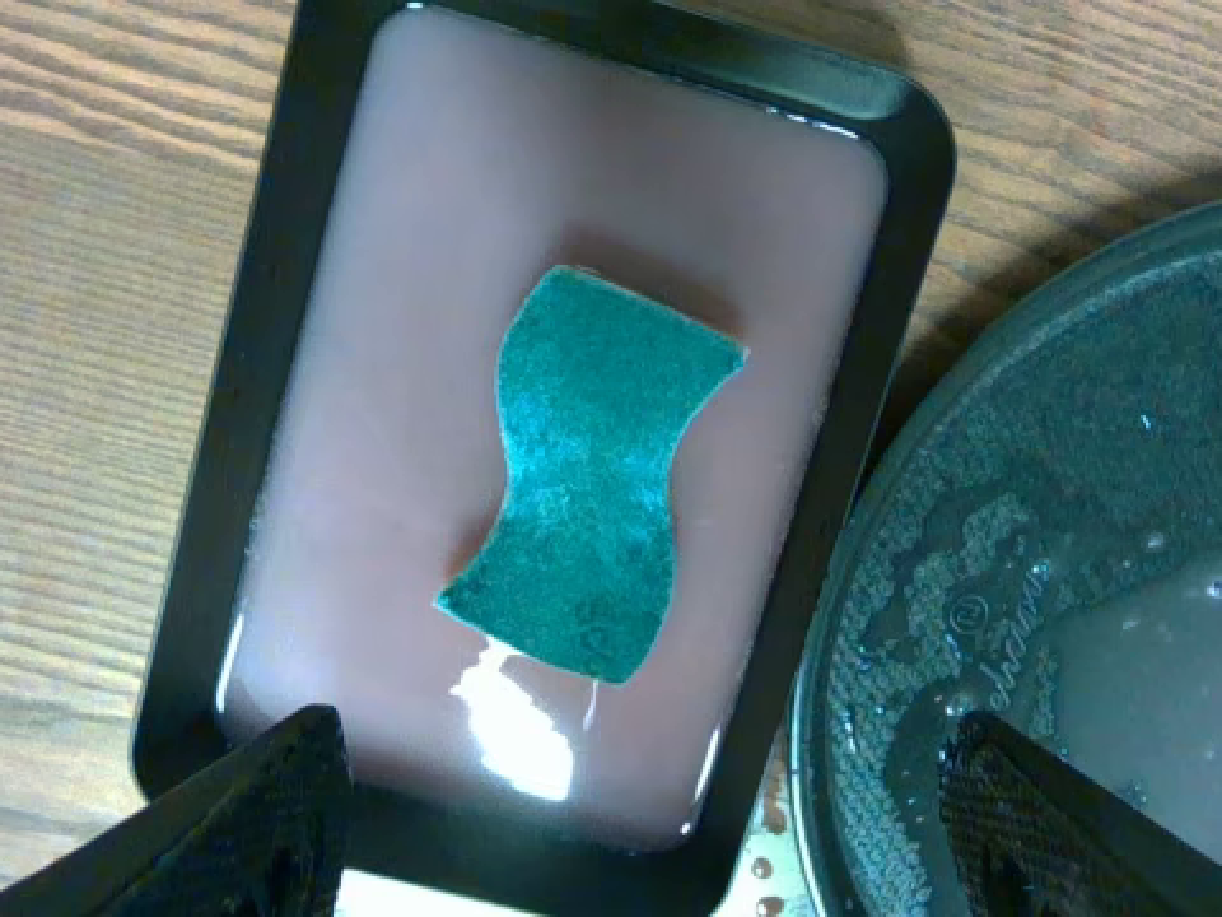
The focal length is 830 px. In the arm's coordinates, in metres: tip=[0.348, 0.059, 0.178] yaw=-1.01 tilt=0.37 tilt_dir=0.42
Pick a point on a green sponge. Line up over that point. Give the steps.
Green sponge: pixel (617, 368)
Where the gripper would land: (615, 519)
Error right in the picture ≈ 0.001 m
Error up in the picture ≈ 0.047 m
Picture right, in the arm's axes = (cos(yaw), sin(yaw)) = (cos(-1.01), sin(-1.01)) = (0.532, -0.847)
Picture up, in the arm's axes = (-sin(yaw), cos(yaw)) = (0.847, 0.532)
Move = error right × picture right + error up × picture up = 0.001 × (0.532, -0.847) + 0.047 × (0.847, 0.532) = (0.040, 0.024) m
Goal = tip + move = (0.348, 0.059) + (0.040, 0.024) = (0.388, 0.083) m
Length of the move = √(0.040² + 0.024²) = 0.047 m
Lined up to begin with (within 0.02 m)? 0.047 ≥ 0.02, so no
